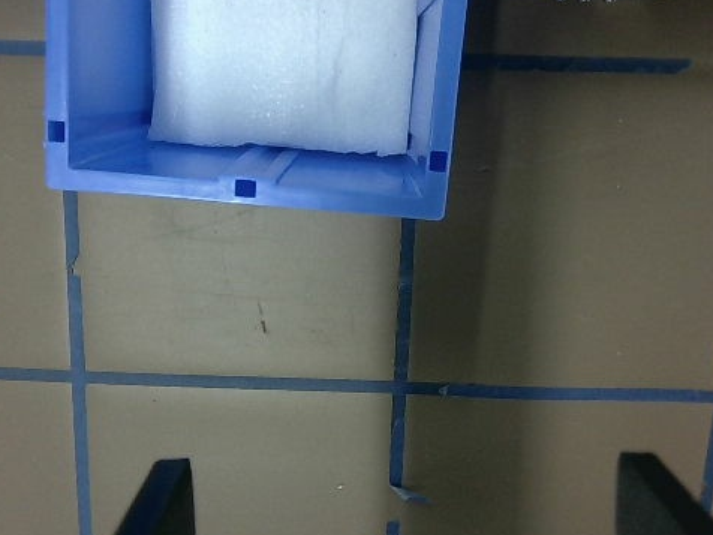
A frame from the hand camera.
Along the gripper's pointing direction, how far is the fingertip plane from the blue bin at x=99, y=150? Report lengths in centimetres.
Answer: 23.0 centimetres ahead.
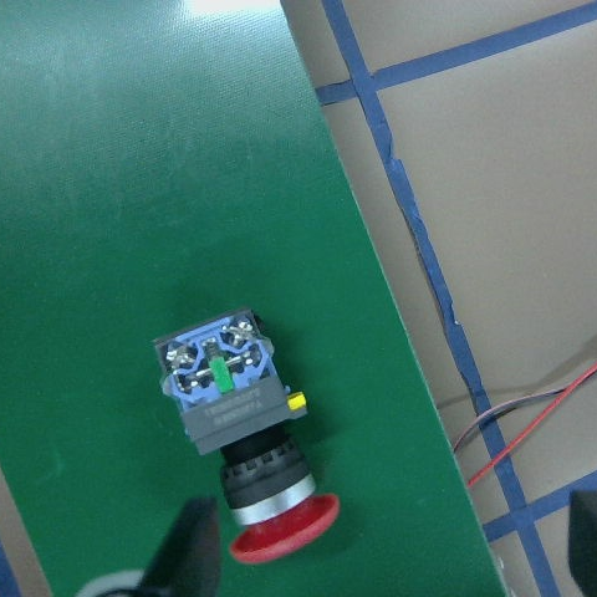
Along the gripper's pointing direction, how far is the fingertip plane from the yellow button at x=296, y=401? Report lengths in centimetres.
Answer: 3.5 centimetres ahead.
